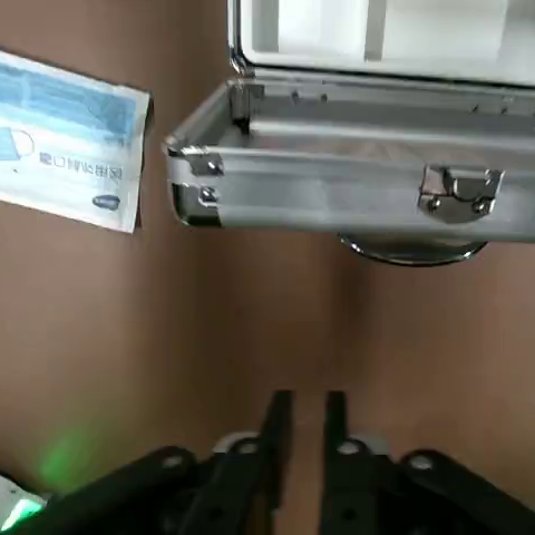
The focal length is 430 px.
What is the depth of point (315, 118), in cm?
31.1
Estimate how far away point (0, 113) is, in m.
0.402
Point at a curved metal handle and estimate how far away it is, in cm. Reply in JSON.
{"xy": [390, 250], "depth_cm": 26.9}
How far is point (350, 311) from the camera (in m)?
0.514
